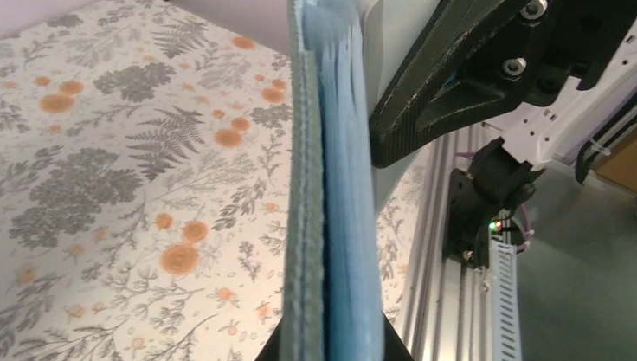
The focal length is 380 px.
The z-distance from the camera to the point at x=131, y=230 is 17.2 in.
Between the point at x=80, y=204 and the point at x=547, y=217, the nearer to the camera turns out to be the point at x=80, y=204.
Of the point at x=355, y=333 and the point at x=165, y=151, the camera is closer to the point at x=355, y=333.
A straight line from the point at x=358, y=177 to the point at x=547, y=217 would be 28.2 in long.
By my estimate, the point at x=358, y=177 is 3.0 in from the camera.
In this image, the depth of the point at x=161, y=327 is roughly 14.9 in.
The distance of the point at x=131, y=230 from the point at x=80, y=204 is about 2.7 in.
A straight line from the point at x=165, y=151 to the point at x=355, y=333 would be 20.4 in long.
